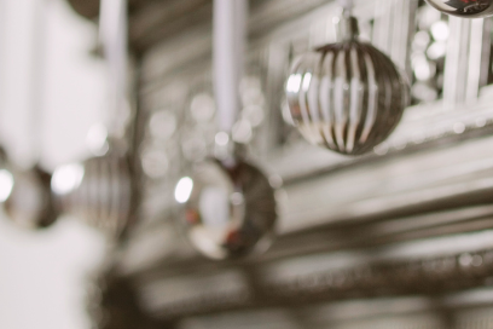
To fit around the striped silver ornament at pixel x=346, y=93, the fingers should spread 50 mm.
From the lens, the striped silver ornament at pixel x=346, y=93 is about 624 mm away.
